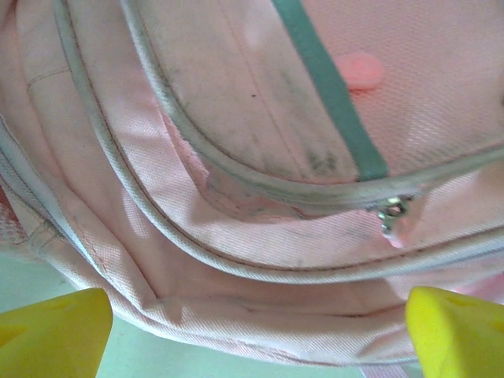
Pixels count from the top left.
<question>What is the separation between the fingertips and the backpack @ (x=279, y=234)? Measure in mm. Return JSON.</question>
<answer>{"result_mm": 33}</answer>
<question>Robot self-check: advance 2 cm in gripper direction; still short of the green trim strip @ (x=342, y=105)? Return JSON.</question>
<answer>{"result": true}</answer>
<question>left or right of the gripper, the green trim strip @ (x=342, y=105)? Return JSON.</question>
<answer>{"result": "right"}</answer>
